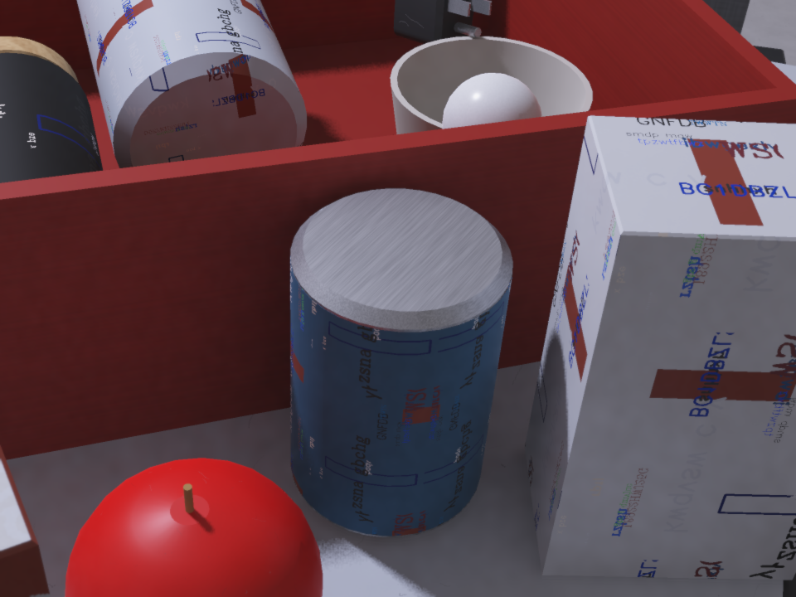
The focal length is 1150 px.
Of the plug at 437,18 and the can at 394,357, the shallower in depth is the can.
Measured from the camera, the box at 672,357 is 0.347 meters away.
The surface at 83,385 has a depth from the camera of 0.431 meters.
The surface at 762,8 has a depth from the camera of 2.298 meters.
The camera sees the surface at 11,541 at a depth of 0.166 meters.
